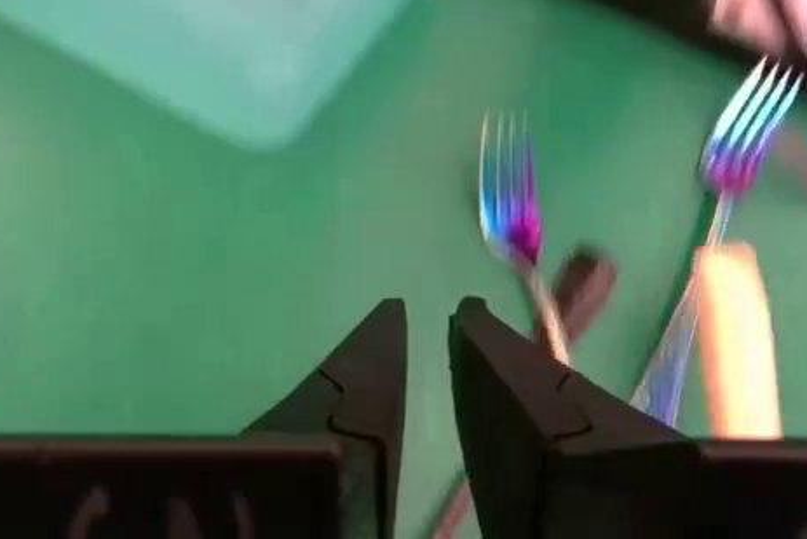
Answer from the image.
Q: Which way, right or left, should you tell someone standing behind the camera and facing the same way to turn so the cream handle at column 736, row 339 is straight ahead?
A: right
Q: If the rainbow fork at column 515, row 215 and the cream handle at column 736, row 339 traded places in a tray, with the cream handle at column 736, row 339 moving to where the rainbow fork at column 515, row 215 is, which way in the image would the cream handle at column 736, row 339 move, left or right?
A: left
